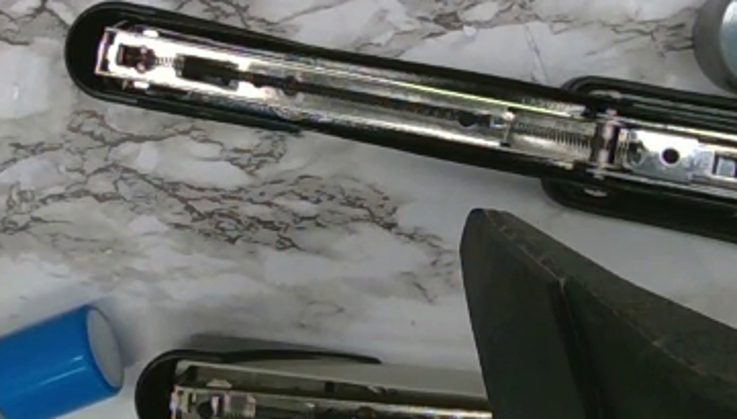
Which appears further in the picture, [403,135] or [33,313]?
[33,313]

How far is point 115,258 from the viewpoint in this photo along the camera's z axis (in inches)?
10.29

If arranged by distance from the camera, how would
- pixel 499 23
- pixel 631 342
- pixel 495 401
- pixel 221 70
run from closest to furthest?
1. pixel 631 342
2. pixel 495 401
3. pixel 221 70
4. pixel 499 23

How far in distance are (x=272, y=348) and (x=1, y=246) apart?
0.088 meters

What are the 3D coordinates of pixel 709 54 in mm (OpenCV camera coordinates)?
(91, -43, 250)

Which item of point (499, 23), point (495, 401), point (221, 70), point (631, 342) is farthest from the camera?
point (499, 23)

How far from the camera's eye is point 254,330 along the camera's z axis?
0.264 metres

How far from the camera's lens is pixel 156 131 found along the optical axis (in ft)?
0.842

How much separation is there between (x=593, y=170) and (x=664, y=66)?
0.151 feet

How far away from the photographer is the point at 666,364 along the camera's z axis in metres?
0.090

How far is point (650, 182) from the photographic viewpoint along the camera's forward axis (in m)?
0.233

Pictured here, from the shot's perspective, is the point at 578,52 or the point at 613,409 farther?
the point at 578,52

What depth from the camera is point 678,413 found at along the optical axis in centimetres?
8.6

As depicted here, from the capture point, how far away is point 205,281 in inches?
10.33

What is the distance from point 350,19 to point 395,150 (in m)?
0.045

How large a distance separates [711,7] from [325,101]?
0.352 feet

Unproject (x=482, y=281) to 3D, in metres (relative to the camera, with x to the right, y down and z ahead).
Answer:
(0.017, 0.011, 0.146)

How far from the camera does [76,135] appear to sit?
0.842 feet

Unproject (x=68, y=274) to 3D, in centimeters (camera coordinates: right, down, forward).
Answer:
(-9.1, 2.0, 26.2)

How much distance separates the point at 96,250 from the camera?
0.856 ft

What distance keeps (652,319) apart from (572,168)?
0.439 ft

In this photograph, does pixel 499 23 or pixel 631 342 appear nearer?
pixel 631 342

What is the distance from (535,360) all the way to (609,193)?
0.123m
